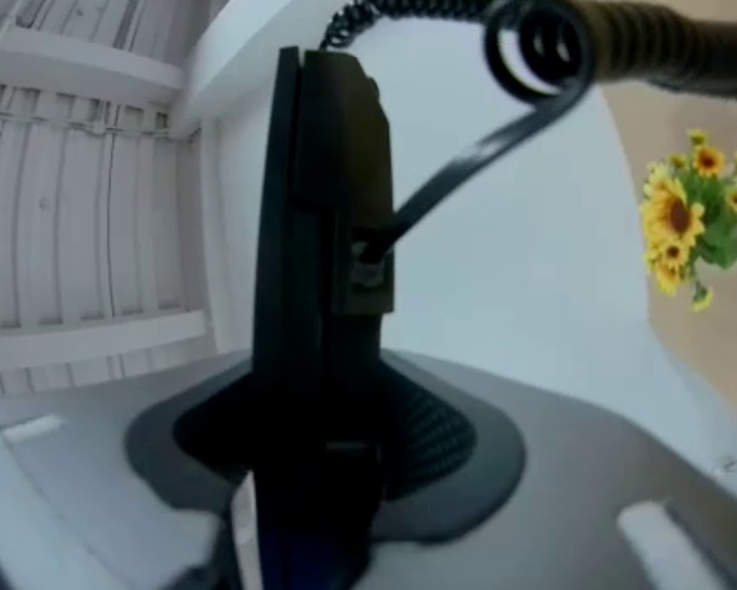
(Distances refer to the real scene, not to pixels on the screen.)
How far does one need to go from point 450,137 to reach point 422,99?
170 mm

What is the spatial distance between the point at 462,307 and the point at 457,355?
0.157 meters

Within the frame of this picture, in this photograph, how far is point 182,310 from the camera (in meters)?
1.442

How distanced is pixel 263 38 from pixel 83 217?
1456 mm

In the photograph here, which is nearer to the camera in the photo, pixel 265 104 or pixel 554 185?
pixel 554 185

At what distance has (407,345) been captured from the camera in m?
0.920

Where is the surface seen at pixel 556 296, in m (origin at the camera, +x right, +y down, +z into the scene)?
(0.505, 0.026, 0.660)

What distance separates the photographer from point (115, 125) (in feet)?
3.209

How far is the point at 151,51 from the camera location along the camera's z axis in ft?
3.377

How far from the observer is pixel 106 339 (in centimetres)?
95.4

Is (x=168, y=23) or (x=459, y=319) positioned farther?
(x=168, y=23)

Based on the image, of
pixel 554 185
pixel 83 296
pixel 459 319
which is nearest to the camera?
pixel 554 185

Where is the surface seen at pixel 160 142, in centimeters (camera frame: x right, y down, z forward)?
(-147.9, -102.6, 127.5)

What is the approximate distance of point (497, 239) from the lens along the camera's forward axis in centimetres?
70.7

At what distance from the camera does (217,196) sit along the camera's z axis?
4.415ft

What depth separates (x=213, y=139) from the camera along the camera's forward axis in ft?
4.211

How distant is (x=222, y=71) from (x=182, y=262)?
126.0cm

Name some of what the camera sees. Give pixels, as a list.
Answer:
- phone (320,246)
- coiled cord (424,6)
